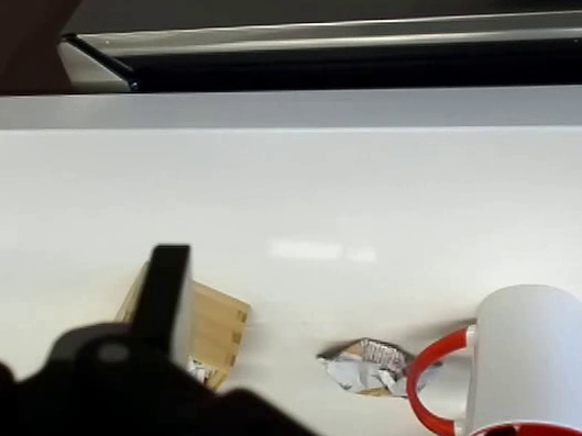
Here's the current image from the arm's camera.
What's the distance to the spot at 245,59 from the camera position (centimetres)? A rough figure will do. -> around 52 centimetres
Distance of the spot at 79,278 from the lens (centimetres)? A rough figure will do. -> around 64 centimetres
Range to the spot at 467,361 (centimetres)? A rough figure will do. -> around 60 centimetres
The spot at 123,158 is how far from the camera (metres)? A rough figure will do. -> around 0.53 metres
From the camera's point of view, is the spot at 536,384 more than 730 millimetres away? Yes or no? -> no
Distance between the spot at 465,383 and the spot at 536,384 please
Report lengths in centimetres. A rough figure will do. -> around 13 centimetres
